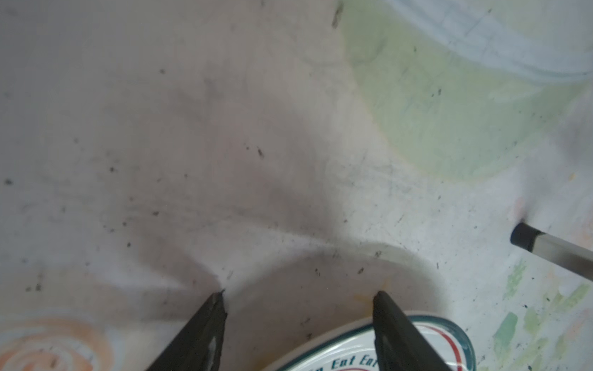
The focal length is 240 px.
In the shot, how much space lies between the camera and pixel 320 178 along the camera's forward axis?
9.8 cm

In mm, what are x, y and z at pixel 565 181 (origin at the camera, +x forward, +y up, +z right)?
(171, 3, 196)

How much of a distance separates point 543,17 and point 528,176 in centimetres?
8.7

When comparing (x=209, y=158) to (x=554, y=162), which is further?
(x=554, y=162)

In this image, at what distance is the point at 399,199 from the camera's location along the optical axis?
0.387ft

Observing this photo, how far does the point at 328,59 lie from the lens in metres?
0.084

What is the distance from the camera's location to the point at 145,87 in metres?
0.067

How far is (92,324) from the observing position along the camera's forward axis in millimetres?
84

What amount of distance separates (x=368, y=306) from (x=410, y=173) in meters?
0.073

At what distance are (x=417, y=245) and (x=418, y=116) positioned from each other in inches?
2.67

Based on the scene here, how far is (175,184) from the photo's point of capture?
7.9 centimetres

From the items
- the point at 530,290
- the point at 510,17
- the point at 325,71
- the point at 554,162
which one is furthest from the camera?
the point at 530,290

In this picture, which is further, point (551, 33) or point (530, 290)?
point (530, 290)

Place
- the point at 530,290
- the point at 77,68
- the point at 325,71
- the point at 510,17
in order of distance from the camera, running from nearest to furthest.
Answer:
the point at 77,68 < the point at 325,71 < the point at 510,17 < the point at 530,290

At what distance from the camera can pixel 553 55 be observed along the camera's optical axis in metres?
0.126

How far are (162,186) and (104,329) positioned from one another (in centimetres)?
5.2

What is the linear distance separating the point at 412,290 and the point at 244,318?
100mm

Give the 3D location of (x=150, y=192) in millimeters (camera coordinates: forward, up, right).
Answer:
(77, -2, -46)

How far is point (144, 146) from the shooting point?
0.072 metres

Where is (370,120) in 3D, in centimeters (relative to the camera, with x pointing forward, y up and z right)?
(9.8, 2.5, 3.1)

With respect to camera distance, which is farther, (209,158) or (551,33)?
(551,33)

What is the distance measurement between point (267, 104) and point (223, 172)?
0.087 ft

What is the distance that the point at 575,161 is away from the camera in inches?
6.63
